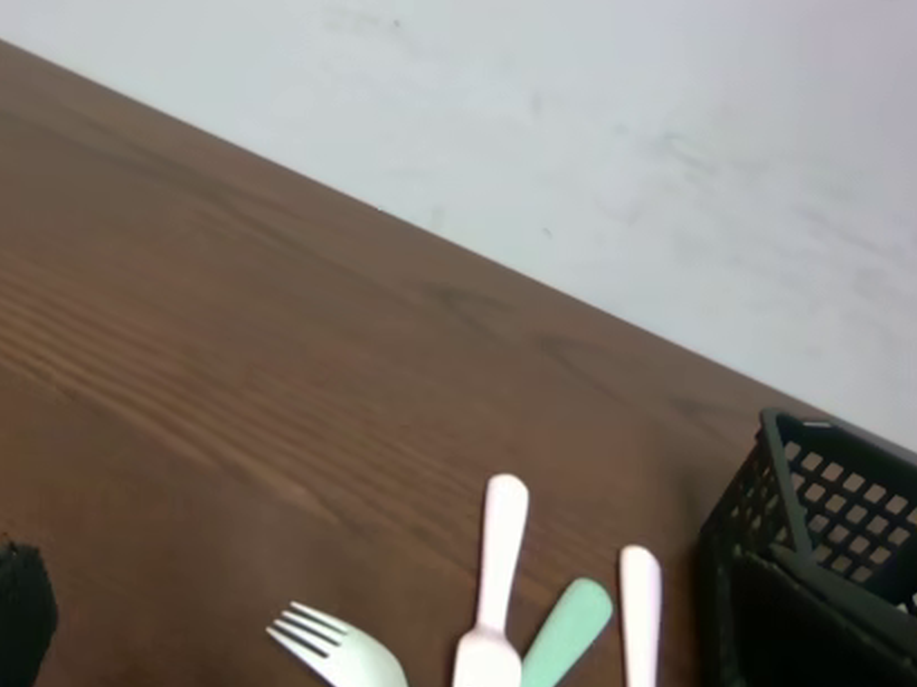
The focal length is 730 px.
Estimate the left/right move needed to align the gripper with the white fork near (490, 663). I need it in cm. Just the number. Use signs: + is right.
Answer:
4
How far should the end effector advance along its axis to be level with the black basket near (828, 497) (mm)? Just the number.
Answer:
231
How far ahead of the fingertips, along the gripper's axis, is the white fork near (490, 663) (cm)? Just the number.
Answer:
14
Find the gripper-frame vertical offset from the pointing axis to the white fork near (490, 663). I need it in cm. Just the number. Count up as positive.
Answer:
-18
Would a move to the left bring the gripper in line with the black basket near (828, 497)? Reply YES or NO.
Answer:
NO
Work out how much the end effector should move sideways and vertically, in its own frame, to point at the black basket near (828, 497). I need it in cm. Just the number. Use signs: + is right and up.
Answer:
23, -17
